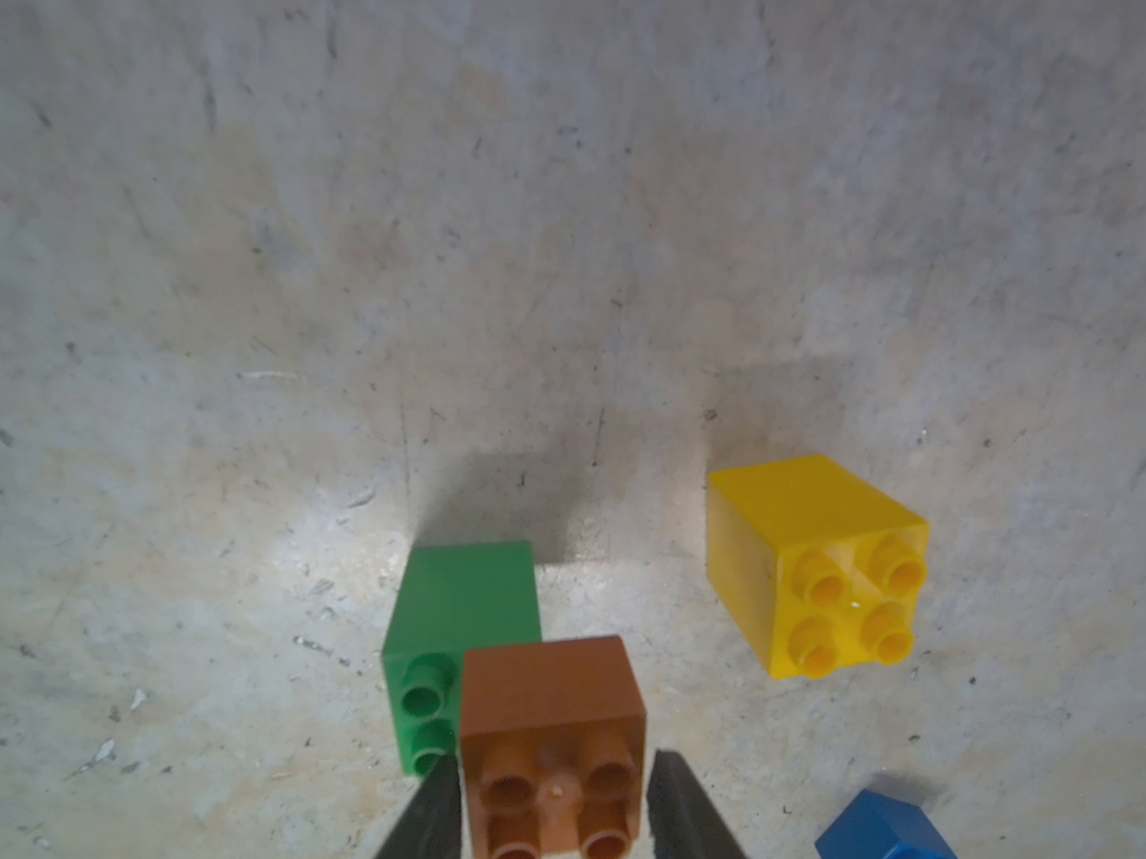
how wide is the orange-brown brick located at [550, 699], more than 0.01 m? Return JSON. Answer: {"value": true}
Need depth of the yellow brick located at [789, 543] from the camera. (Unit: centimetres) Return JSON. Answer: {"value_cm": 10.2}
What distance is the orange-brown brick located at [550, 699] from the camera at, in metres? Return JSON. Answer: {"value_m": 0.088}
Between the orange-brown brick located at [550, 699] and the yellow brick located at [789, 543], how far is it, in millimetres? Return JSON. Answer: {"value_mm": 55}
